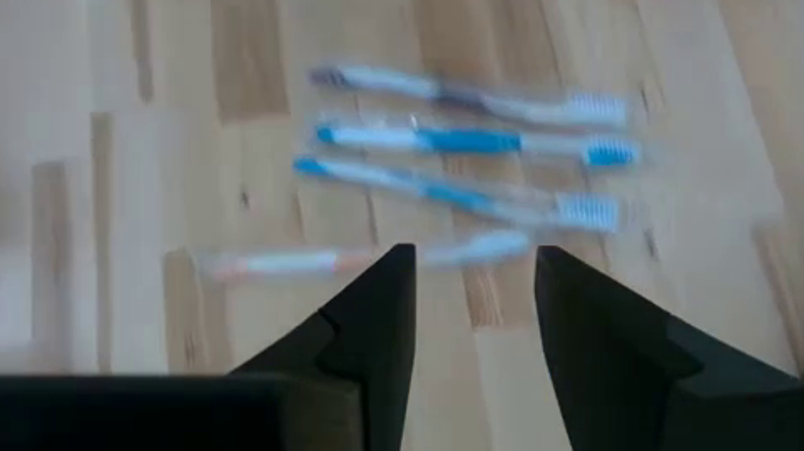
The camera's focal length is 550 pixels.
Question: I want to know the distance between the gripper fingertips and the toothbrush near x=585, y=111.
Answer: About 0.226 metres.

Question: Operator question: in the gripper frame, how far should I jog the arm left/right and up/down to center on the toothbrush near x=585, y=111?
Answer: Right: 0.081 metres; down: 0.020 metres.

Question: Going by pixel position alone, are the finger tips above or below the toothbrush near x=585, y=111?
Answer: Below.

